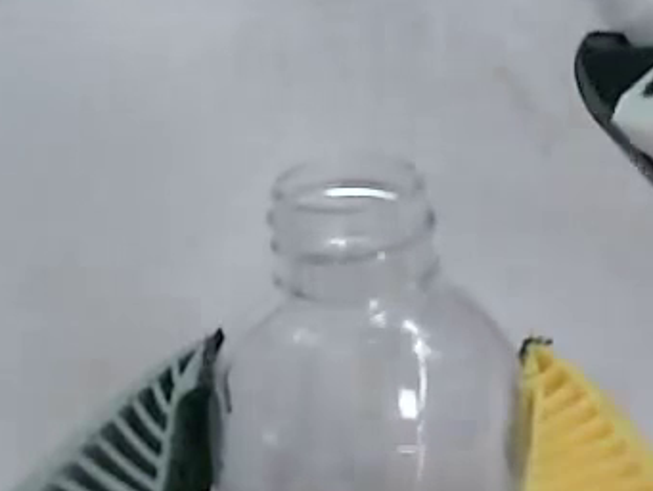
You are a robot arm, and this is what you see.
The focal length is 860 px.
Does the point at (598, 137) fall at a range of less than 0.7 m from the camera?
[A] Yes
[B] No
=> A
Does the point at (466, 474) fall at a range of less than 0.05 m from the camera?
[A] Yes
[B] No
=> B
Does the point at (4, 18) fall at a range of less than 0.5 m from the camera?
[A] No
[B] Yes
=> B
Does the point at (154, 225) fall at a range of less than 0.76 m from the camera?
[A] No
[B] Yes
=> B
